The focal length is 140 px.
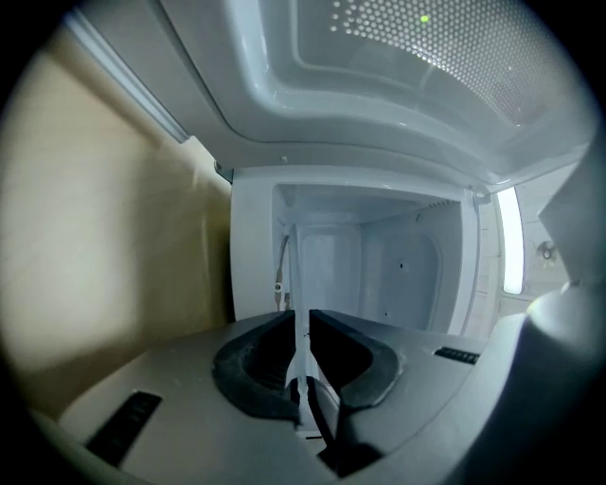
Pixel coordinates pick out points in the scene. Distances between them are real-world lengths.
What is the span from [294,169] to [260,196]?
0.116 ft

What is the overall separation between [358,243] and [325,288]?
155 mm

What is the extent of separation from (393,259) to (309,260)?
0.700ft

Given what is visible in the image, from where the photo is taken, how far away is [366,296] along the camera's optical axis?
35.0cm

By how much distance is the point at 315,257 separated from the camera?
384 mm

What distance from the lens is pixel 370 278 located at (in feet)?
1.11

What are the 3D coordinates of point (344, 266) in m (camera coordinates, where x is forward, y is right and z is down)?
(0.387, 0.115, 0.069)

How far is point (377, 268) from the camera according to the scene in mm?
313

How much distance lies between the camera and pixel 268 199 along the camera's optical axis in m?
0.11

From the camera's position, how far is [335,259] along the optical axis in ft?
1.26

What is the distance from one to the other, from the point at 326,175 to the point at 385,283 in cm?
26.0

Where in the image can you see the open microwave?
(379, 266)

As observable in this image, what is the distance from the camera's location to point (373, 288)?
1.065 feet

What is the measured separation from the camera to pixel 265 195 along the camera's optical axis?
10.8 centimetres

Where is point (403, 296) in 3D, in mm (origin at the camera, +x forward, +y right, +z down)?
(223, 187, 102)

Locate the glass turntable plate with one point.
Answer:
[295, 276]
